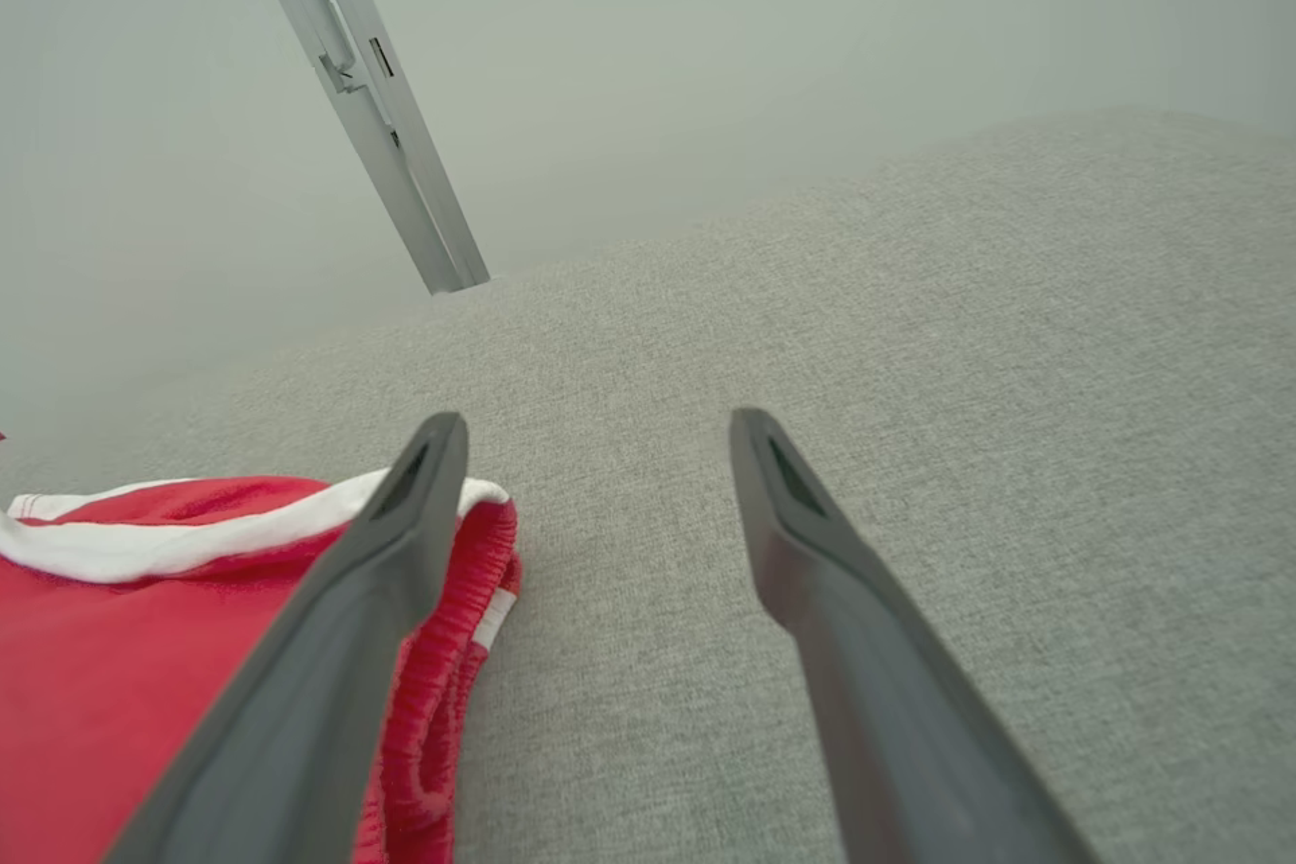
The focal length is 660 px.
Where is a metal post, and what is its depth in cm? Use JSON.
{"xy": [364, 84], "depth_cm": 63.8}
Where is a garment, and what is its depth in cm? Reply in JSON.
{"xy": [50, 649], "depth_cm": 20.9}
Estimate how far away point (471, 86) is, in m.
0.635
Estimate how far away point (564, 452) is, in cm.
25.8
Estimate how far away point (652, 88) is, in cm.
63.8
